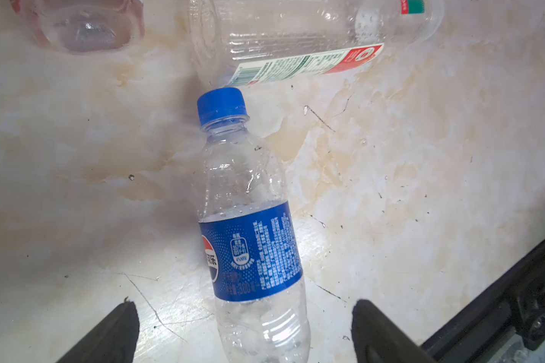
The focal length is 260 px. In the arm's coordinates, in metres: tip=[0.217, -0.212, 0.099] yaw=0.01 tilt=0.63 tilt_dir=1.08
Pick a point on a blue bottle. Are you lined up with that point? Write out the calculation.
Blue bottle: at (251, 255)
Spot straight below the gripper: (212, 278)
Offset right in the picture: about 0.017 m
Offset up in the picture: about 0.014 m
Picture right, in the arm's axes = (cos(yaw), sin(yaw)) = (cos(0.01), sin(0.01)) = (1.000, 0.010)
Picture up, in the arm's axes = (-sin(yaw), cos(yaw)) = (-0.010, 1.000)
Move = offset right * picture right + offset up * picture up = 0.017 * (1.000, 0.010) + 0.014 * (-0.010, 1.000) = (0.017, 0.014) m
Target = tip + move = (0.217, -0.212) + (0.017, 0.014) = (0.234, -0.198) m
Distance to move = sqrt(0.017^2 + 0.014^2) = 0.022 m
Lined up (within 0.02 m)? 0.022 >= 0.02, so no
